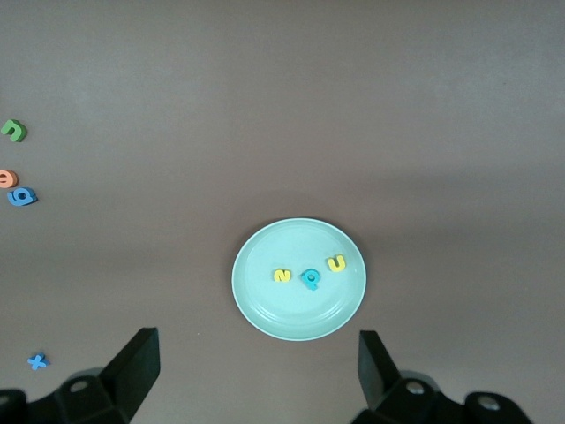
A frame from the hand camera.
[INFO] farther target (the spot at 149,314, the spot at 451,119): The spot at 149,314
[INFO] the spot at 365,248 distance from lens: 20.4 in
[INFO] measured distance the spot at 451,119 to the spot at 169,54: 15.5 in
